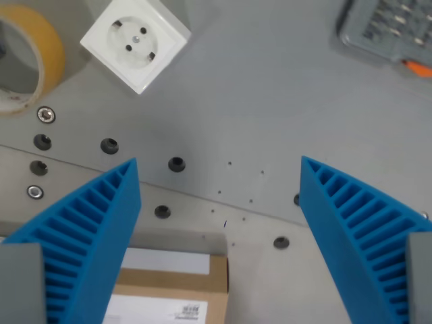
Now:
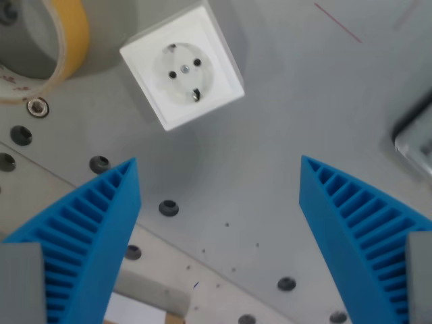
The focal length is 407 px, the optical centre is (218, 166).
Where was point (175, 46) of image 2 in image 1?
[120, 23]
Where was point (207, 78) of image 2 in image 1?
[154, 40]
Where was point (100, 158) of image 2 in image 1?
[108, 140]
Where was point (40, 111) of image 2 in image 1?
[49, 117]
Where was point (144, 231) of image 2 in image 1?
[165, 191]
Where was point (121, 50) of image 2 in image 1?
[81, 41]
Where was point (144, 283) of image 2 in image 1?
[183, 235]
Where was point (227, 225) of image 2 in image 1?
[229, 163]
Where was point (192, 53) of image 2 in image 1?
[137, 24]
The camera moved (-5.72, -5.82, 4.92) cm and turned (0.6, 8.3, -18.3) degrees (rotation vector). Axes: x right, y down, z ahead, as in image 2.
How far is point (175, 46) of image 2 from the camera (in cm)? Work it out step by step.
Same point in image 1: (120, 23)
Lens distortion: small
Corrected for the turn = (120, 23) rotated by (-0.6, -8.3, 18.3) degrees = (109, -11)
Parallax in x = 109 - 175 = -66 px
Pixels from centre = 109 - 218 = -109 px
Depth = (focal length * move right - pixels from centre * move ahead) / parallax = (407 * (-5.72) - (-109) * 4.92) / (-66) = (-2328.04 - (-536.28)) / (-66) = -1791.76 / (-66) = 27.1 cm
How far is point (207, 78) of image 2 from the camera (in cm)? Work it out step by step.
Same point in image 1: (154, 40)
Lens distortion: small
Corrected for the turn = (154, 40) rotated by (-0.6, -8.3, 18.3) degrees = (137, 18)
Parallax in x = 137 - 207 = -70 px
Pixels from centre = 137 - 218 = -81 px
Depth = (focal length * move right - pixels from centre * move ahead) / parallax = (407 * (-5.72) - (-81) * 4.92) / (-70) = (-2328.04 - (-398.52)) / (-70) = -1929.52 / (-70) = 27.6 cm
